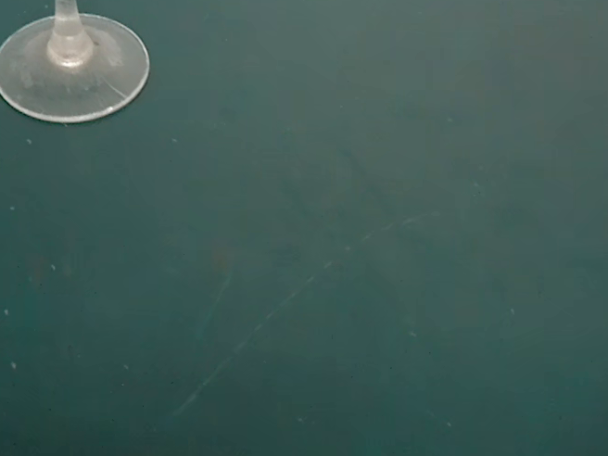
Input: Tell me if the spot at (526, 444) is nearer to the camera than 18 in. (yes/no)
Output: yes
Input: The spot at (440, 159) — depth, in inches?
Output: 10.5 in
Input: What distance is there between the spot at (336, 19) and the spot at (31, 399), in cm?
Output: 22.4 cm
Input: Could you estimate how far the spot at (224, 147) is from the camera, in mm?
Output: 248 mm
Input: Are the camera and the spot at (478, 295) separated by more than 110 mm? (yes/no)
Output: yes
